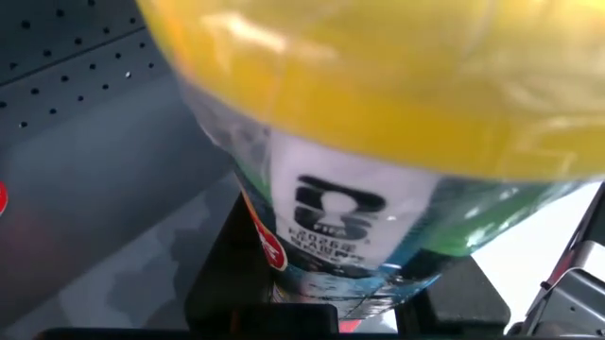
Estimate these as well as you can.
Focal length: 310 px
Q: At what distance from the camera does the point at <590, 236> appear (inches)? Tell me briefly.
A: Depth: 14.8 inches.
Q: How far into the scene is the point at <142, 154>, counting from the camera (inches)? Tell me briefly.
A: The point at <142, 154> sits about 10.9 inches away.
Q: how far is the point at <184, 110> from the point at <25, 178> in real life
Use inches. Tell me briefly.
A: The distance is about 5.6 inches.
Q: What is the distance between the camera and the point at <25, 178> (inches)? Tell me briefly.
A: 9.9 inches, roughly.
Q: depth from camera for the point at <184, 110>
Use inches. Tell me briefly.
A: It's 12.3 inches away.
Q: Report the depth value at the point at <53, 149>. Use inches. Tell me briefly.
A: Looks like 10.6 inches.
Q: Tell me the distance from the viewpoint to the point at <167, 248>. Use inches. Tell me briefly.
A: Roughly 9.3 inches.
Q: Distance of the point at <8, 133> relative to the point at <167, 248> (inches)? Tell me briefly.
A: About 6.9 inches, straight-line.
